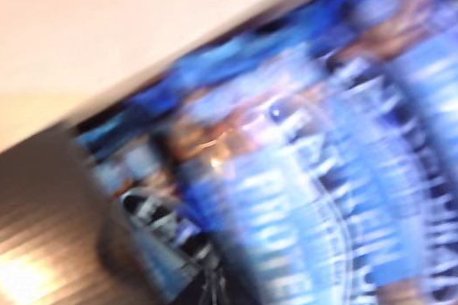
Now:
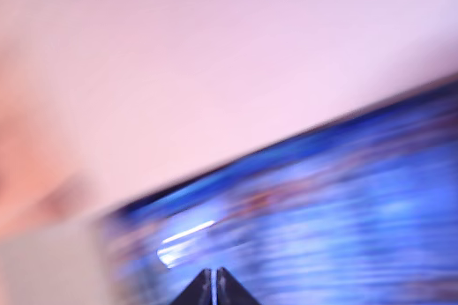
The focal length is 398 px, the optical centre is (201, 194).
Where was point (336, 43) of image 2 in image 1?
out of view
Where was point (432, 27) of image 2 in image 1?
out of view
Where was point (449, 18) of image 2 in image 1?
out of view
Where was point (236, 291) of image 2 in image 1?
on the gripper
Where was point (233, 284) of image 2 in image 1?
on the gripper
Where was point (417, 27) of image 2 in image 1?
out of view
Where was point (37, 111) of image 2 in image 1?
out of view
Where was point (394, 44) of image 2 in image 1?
out of view
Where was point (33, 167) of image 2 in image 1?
out of view
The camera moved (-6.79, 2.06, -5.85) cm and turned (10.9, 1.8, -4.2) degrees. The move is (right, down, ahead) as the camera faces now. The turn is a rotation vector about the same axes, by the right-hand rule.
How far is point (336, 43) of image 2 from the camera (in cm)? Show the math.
In image 1: out of view, so can't triangulate
Estimated depth ≈ 16.5 cm
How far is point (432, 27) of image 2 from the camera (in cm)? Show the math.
In image 1: out of view, so can't triangulate
Estimated depth ≈ 15.5 cm
